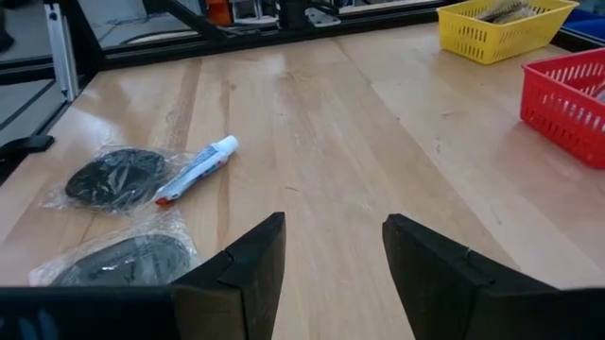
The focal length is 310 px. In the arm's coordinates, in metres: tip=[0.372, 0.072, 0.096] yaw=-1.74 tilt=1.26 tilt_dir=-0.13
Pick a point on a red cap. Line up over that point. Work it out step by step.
Red cap: at (164, 200)
Where the gripper would land: below the image
Gap right in the image ≈ -0.141 m
Gap up in the image ≈ 0.115 m
Image right, in the arm's axes = (cos(yaw), sin(yaw)) = (cos(-1.74), sin(-1.74)) = (-0.168, -0.986)
Image up, in the arm's axes = (-sin(yaw), cos(yaw)) = (0.986, -0.168)
Move = gap right · image right + gap up · image up = -0.141 · (-0.168, -0.986) + 0.115 · (0.986, -0.168) = (0.137, 0.120) m
New position = tip + move = (0.372, 0.072) + (0.137, 0.120) = (0.509, 0.192) m
Distance to move = √(0.137² + 0.120²) = 0.182 m
Lined up to begin with (within 0.02 m)? 0.182 ≥ 0.02, so no
